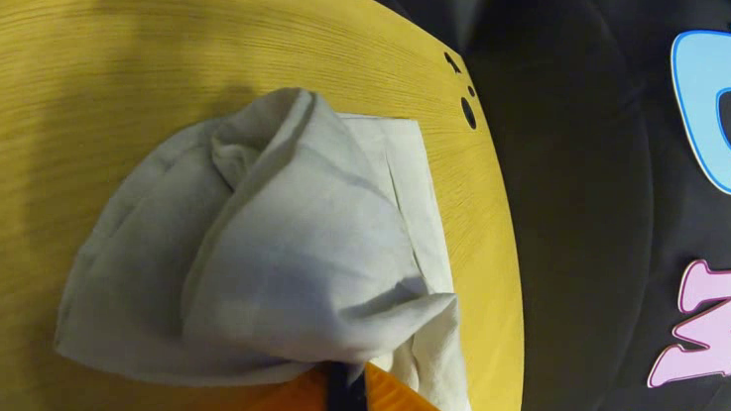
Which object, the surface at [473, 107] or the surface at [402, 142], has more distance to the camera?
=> surface at [473, 107]
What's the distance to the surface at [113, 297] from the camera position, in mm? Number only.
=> 74
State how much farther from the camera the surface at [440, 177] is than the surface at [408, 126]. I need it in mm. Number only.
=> 39
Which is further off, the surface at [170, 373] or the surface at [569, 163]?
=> surface at [569, 163]
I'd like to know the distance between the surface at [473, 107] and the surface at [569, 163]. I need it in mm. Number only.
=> 194
